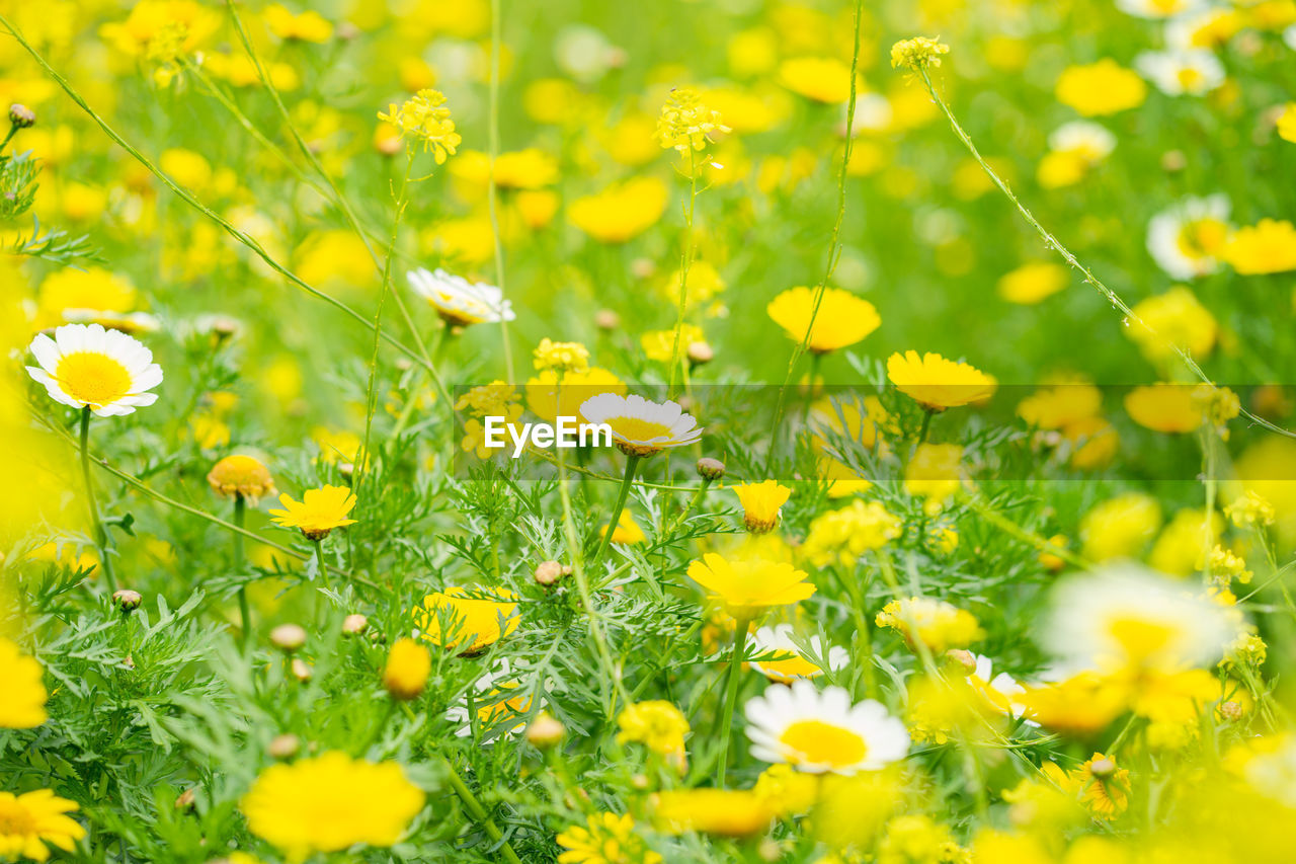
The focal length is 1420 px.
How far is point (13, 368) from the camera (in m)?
0.56
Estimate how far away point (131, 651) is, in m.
0.49
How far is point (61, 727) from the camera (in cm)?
48.3
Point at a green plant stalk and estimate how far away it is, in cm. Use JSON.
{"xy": [684, 268], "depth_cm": 52.2}
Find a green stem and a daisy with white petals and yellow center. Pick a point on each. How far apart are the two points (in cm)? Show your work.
Green stem: at (95, 504), depth ≈ 55.1 cm
Daisy with white petals and yellow center: at (823, 730), depth ≈ 43.2 cm
Difference across the image ≈ 27.5 cm
Depth difference = 55.1 − 43.2 = 11.9 cm
Straight-line distance = √(difference across the image² + depth difference²) = √(27.5² + 11.9²) = 30.0 cm
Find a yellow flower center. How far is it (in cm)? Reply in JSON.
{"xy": [822, 743], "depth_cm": 42.4}
